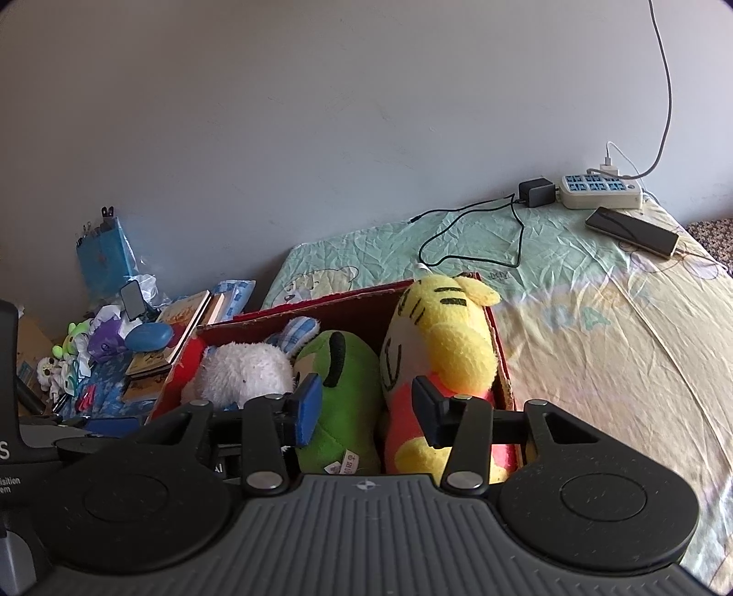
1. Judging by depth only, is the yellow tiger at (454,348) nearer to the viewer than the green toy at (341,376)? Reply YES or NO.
YES
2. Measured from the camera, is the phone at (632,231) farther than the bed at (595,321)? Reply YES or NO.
YES
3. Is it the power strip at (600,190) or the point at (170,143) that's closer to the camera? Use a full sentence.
For the power strip at (600,190) versus the point at (170,143), closer to the camera is the power strip at (600,190).
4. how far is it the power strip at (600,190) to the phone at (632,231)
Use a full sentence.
The power strip at (600,190) and the phone at (632,231) are 11.1 cm apart.
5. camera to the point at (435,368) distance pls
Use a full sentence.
From where the picture was taken, the point at (435,368) is about 19.0 cm away.
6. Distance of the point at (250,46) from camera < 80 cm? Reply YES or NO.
YES
